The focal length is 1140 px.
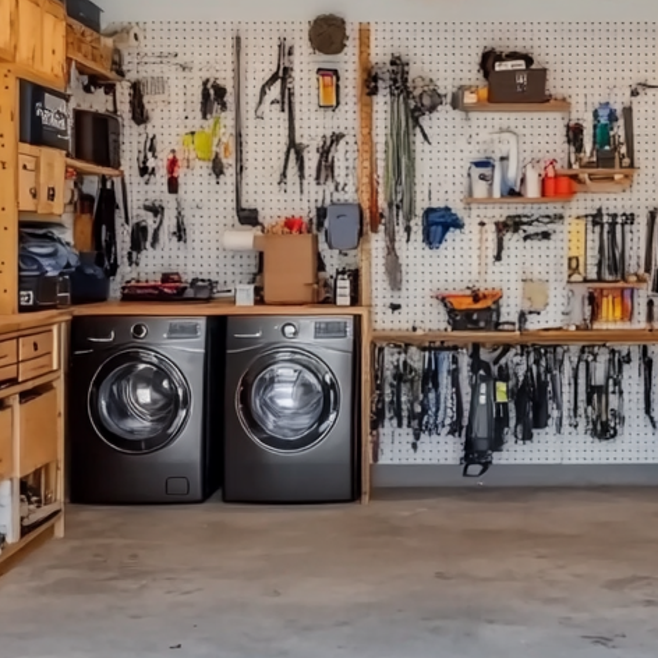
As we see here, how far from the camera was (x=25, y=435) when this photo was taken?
5.09 metres

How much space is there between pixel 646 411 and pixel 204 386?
8.62 feet

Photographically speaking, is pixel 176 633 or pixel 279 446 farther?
pixel 279 446

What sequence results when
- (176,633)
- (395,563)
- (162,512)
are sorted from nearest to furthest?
(176,633)
(395,563)
(162,512)

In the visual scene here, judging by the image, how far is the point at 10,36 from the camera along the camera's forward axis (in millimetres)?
5296

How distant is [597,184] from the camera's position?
6.65 meters

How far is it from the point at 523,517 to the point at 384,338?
1.30m

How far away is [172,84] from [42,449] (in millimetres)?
2602

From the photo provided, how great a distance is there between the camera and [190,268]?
695 cm

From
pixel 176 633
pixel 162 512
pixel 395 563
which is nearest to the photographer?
pixel 176 633

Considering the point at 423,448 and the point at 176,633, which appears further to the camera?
the point at 423,448

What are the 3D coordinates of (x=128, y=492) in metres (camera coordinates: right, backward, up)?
(-1.04, -6.24, -0.85)

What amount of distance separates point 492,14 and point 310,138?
1.33m

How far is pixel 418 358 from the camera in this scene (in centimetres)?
682

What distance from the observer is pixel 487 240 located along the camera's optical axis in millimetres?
6768

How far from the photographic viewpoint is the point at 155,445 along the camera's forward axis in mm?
6188

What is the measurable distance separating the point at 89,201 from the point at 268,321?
152cm

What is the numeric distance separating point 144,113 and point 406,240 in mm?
1743

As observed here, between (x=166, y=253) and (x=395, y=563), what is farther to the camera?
(x=166, y=253)

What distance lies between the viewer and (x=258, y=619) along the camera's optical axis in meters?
4.24

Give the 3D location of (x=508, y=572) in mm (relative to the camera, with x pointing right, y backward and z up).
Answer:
(750, -4798, -1010)

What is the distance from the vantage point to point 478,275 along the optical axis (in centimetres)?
678

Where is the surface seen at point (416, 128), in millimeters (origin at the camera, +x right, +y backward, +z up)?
(521, -6760, 1198)
